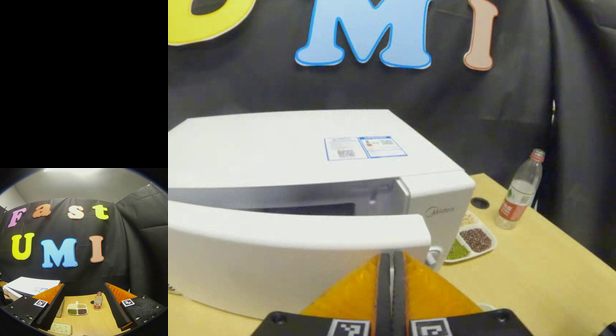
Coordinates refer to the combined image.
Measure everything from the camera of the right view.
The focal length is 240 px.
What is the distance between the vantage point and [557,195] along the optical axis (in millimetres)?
788

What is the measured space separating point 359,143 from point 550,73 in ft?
3.062

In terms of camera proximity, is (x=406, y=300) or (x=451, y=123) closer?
(x=406, y=300)

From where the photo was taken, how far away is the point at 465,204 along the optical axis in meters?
0.240

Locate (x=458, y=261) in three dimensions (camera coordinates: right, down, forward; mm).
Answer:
(138, 222, 436)

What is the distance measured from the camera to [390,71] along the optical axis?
0.589 m

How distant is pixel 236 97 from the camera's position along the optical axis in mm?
444

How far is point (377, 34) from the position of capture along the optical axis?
0.516 metres

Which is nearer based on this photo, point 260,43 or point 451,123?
point 260,43

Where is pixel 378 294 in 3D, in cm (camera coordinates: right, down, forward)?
(-0.6, 6.8, 9.5)

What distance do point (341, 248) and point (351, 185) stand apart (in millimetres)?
83

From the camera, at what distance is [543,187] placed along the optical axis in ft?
2.968

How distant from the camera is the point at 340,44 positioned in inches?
19.73

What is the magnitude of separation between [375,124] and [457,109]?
17.93 inches

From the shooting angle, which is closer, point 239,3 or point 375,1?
point 239,3

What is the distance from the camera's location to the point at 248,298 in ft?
0.498

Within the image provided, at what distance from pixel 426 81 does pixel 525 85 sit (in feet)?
1.507
